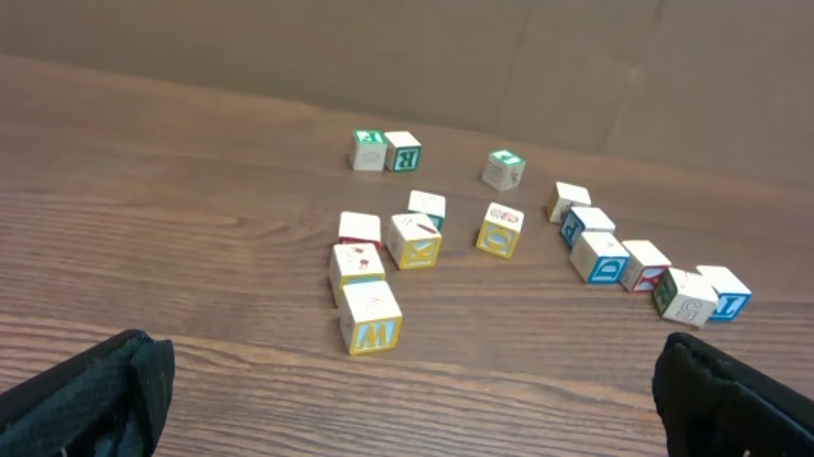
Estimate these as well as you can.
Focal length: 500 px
If an outpainting tool extended the scene outward past the pale wooden cube near x=371, y=318, away from the blue-lettered cube near x=729, y=287, which border would grow, left or right?
Answer: left
If someone pokes the left side of the pale wooden cube near x=371, y=318 from the camera's perspective, does it slide farther or closer with respect to the blue-lettered cube near x=729, y=287?
Answer: closer
